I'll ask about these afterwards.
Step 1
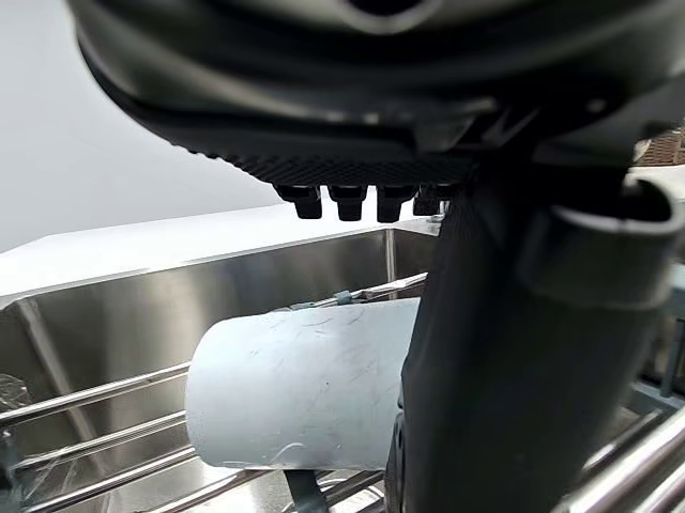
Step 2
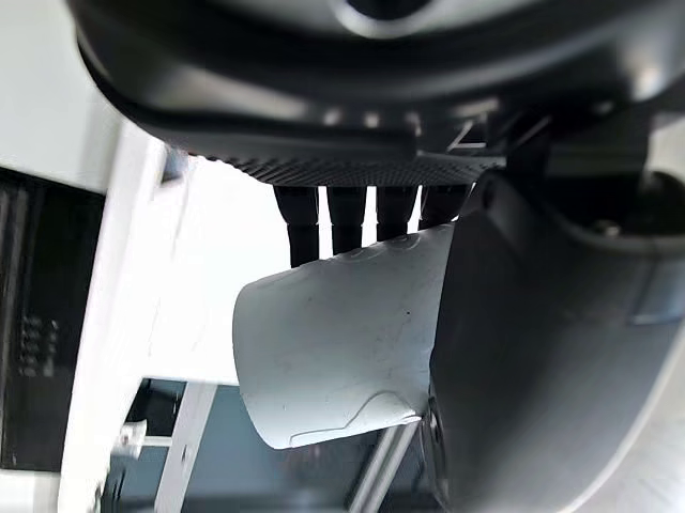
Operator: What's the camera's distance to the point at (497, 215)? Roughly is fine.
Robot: 5cm
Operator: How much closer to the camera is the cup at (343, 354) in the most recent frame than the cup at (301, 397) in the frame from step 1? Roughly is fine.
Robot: 4cm
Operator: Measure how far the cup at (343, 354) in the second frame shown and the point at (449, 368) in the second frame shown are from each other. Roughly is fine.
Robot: 3cm
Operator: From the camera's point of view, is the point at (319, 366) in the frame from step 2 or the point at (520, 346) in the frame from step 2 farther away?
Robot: the point at (319, 366) in the frame from step 2
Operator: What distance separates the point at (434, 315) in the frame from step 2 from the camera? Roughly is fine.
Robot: 8cm
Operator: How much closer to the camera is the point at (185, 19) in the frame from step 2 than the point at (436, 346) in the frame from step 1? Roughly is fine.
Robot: 2cm
